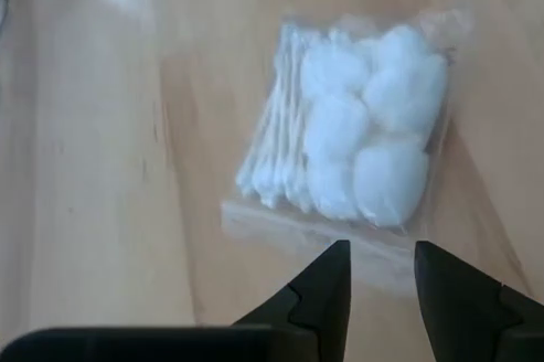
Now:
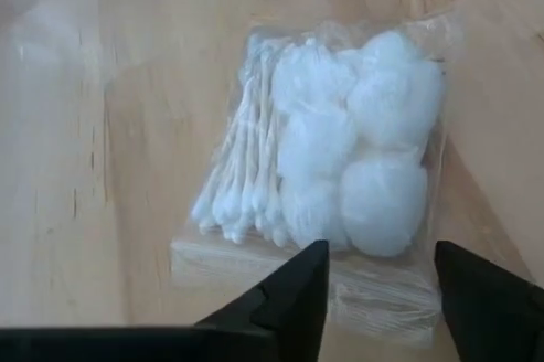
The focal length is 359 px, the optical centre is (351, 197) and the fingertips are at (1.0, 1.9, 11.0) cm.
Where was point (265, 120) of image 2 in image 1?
[294, 106]
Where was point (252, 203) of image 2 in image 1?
[282, 177]
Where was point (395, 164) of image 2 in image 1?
[401, 151]
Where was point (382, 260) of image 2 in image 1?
[387, 228]
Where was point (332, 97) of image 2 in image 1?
[349, 89]
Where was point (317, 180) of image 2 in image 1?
[334, 162]
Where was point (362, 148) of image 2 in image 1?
[374, 134]
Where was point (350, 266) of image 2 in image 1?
[360, 232]
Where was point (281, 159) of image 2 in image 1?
[306, 141]
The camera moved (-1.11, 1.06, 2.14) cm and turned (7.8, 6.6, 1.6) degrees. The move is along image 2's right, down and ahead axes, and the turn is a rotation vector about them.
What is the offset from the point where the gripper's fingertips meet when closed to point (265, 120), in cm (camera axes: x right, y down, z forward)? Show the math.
In image 1: (294, 106)
Lens distortion: small
Corrected for the turn = (294, 106) rotated by (-7.8, -6.6, -1.6) degrees = (251, 157)
Shift in y = 157 - 120 = 37 px
Pixels from centre = 157 - 197 = -40 px
Depth = (focal length × move down - pixels from centre × move ahead) / shift = (359 × 1.06 - (-40) × 2.14) / 37 = (380.54 - (-85.6)) / 37 = 466.14 / 37 = 12.6 cm
Right of the camera = (x - centre x) × depth / focal length = (265 - 351) × 12.6 / 359 = -3.0 cm
Down from the camera = (y - centre y) × depth / focal length = (120 - 197) × 12.6 / 359 = -2.7 cm
From the fingertips = (right, down, depth) - fingertips = (-3.0, -2.7, 12.6) - (1.0, 1.9, 11.0) = (-4.0, -4.6, 1.6) cm
Between the fingers? no
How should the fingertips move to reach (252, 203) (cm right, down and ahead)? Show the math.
In image 1: (282, 177)
Lens distortion: small
Corrected for the turn = (282, 177) rotated by (-7.8, -6.6, -1.6) degrees = (238, 229)
Shift in y = 229 - 203 = 26 px
Pixels from centre = 229 - 197 = 32 px
Depth = (focal length × move down - pixels from centre × move ahead) / shift = (359 × 1.06 - 32 × 2.14) / 26 = (380.54 - 68.48) / 26 = 312.06 / 26 = 12.0 cm
Right of the camera = (x - centre x) × depth / focal length = (252 - 351) × 12.0 / 359 = -3.3 cm
Down from the camera = (y - centre y) × depth / focal length = (203 - 197) × 12.0 / 359 = 0.2 cm
From the fingertips = (right, down, depth) - fingertips = (-3.3, 0.2, 12.0) - (1.0, 1.9, 11.0) = (-4.3, -1.7, 1.0) cm
Between the fingers? no
